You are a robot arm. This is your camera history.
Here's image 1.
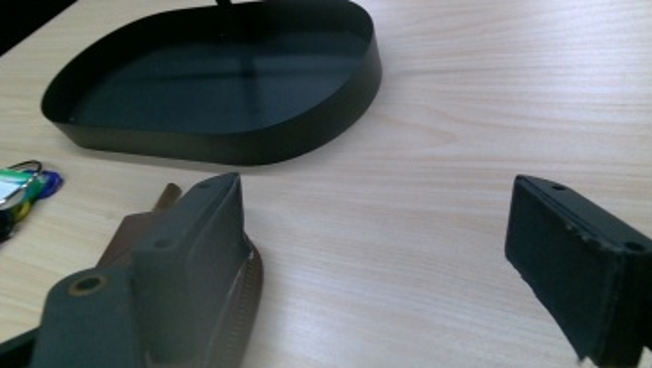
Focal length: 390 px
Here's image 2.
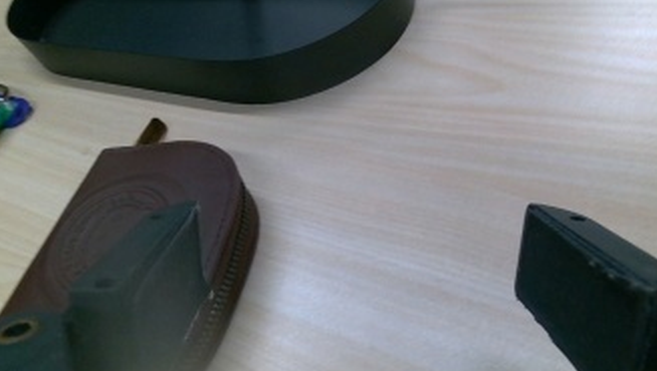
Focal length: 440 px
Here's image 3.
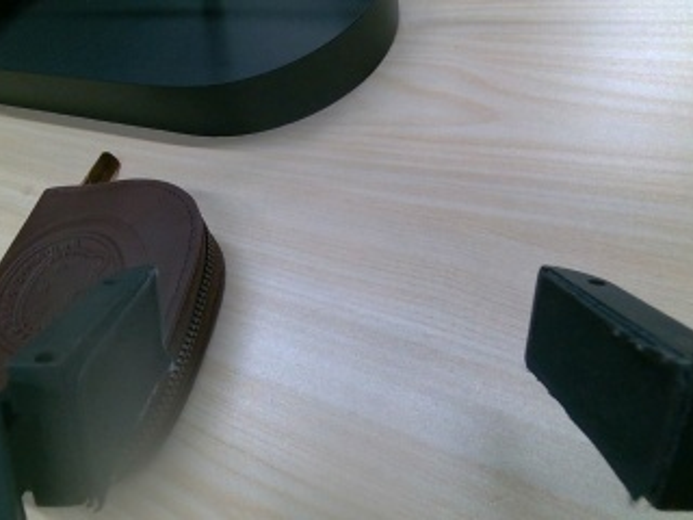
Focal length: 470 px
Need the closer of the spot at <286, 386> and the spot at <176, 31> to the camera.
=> The spot at <286, 386>
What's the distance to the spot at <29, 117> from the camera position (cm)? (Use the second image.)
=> 27.7 cm
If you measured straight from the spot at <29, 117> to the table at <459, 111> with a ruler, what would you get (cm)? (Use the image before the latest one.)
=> 26.4 cm
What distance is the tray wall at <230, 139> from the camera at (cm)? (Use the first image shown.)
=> 23.1 cm
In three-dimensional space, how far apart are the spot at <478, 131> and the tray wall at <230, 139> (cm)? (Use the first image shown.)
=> 14.2 cm
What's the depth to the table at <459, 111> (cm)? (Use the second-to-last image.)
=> 20.0 cm
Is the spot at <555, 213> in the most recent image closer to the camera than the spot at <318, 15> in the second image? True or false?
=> True
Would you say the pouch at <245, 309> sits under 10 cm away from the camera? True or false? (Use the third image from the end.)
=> False
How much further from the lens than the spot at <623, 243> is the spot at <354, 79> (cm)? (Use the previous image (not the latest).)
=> 14.9 cm
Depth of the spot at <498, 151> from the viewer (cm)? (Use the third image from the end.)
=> 20.2 cm
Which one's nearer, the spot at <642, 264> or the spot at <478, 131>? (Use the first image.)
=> The spot at <642, 264>
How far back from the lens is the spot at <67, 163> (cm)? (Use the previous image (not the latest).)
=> 24.1 cm
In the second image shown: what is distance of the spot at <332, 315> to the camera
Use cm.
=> 15.6 cm
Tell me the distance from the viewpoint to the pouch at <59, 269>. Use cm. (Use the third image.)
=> 15.4 cm
